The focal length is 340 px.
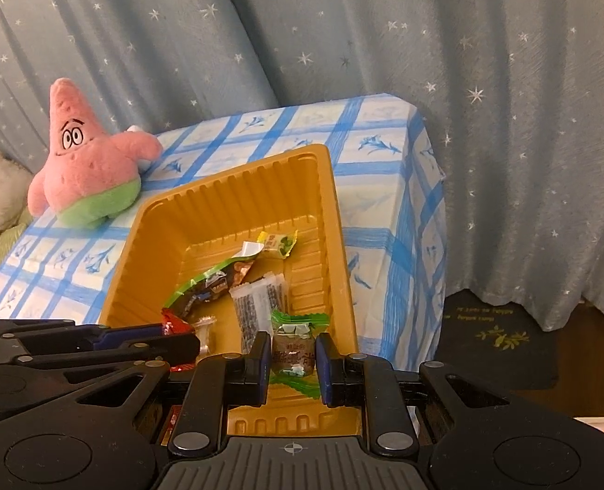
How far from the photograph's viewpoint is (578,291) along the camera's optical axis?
71.1 centimetres

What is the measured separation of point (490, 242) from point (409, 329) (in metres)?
0.644

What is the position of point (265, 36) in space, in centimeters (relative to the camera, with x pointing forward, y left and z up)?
(58.1, 6.7, 40.2)

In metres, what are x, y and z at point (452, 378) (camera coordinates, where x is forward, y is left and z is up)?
(0.080, -0.040, -0.035)

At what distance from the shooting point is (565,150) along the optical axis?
536 mm

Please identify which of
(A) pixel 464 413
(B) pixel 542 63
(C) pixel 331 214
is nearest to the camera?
(A) pixel 464 413

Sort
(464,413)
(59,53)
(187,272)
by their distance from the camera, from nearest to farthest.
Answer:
1. (464,413)
2. (187,272)
3. (59,53)

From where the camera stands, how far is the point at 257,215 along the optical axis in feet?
1.204

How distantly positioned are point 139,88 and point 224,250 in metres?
0.611

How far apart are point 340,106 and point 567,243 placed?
0.620 meters

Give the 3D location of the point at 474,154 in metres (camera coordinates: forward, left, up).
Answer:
(0.648, -0.360, 0.191)

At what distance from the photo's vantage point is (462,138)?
61.9 cm

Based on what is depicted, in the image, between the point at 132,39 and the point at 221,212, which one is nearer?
the point at 221,212

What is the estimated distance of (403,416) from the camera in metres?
0.065

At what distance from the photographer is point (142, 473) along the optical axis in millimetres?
44

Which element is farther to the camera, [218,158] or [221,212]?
[218,158]

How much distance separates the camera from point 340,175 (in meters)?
0.405

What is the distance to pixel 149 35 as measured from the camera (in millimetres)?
653

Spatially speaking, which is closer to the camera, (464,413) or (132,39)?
(464,413)

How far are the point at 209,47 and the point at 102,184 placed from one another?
0.310 metres

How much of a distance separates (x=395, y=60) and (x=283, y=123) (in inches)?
8.87

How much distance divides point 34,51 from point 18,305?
0.739 meters

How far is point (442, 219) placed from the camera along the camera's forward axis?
1.876 ft
